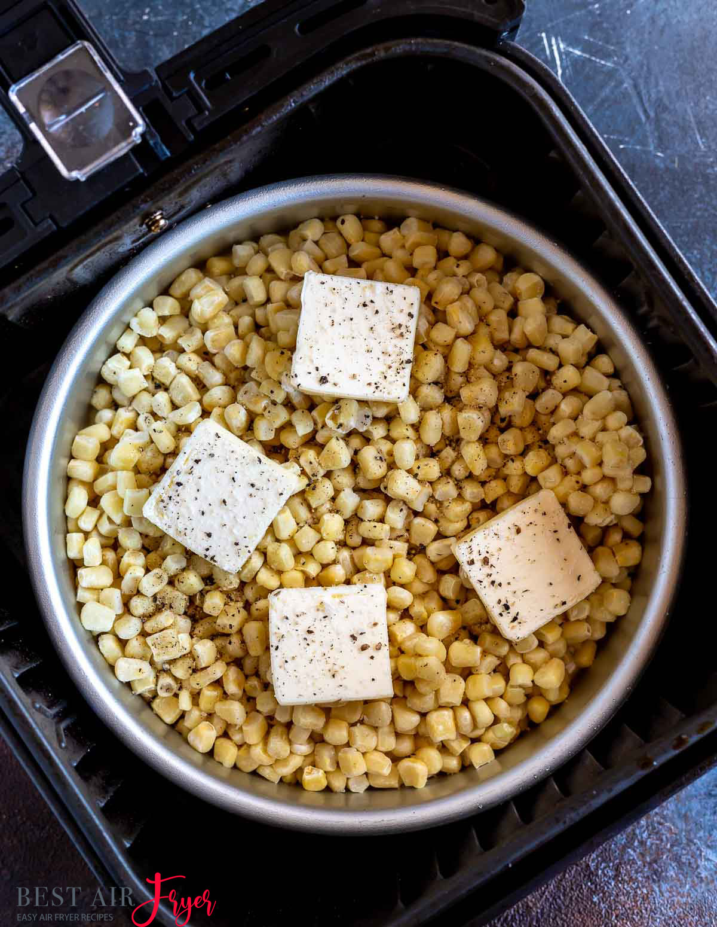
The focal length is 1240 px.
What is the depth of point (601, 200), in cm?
33.2
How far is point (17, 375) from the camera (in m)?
0.372
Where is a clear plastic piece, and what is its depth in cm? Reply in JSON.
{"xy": [78, 112], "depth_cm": 32.3}
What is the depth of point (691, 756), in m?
0.325
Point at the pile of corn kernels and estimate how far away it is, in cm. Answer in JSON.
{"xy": [352, 502], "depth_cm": 35.3}
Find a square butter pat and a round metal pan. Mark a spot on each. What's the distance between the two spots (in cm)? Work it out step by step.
Square butter pat: at (220, 497), depth ≈ 34.3 cm
Round metal pan: at (74, 416), depth ≈ 35.7 cm
Gap in the image plane ≈ 4.9 cm
Depth gap = 35.7 - 34.3 = 1.4 cm
Distance = √(gap in the image plane² + depth gap²) = √(4.9² + 1.4²) = 5.1 cm
